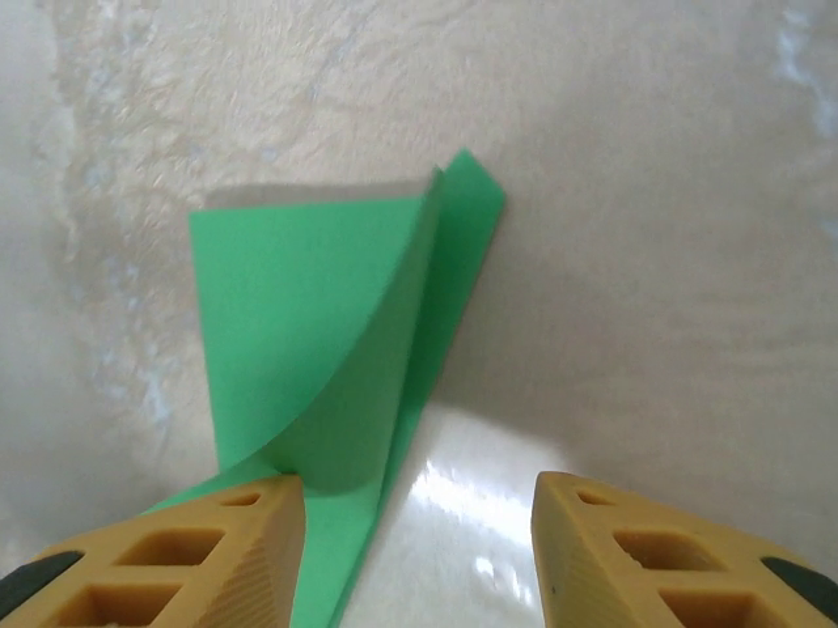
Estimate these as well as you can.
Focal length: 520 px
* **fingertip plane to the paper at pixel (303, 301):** 4.5cm.
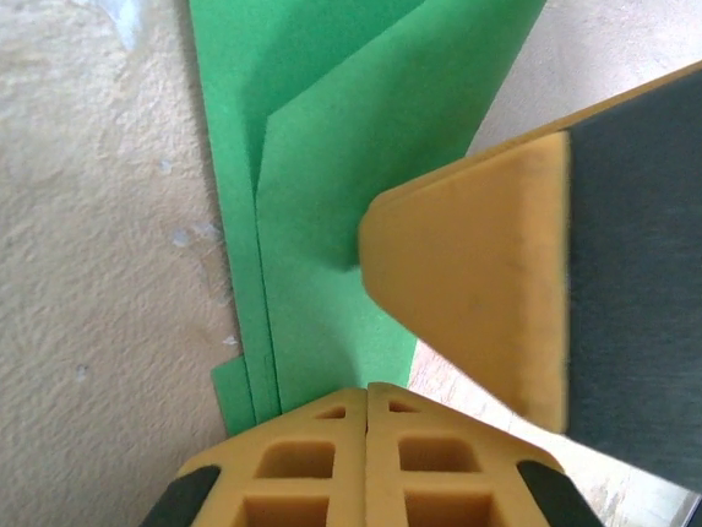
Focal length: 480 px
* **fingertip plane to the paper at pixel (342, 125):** 1.2cm.
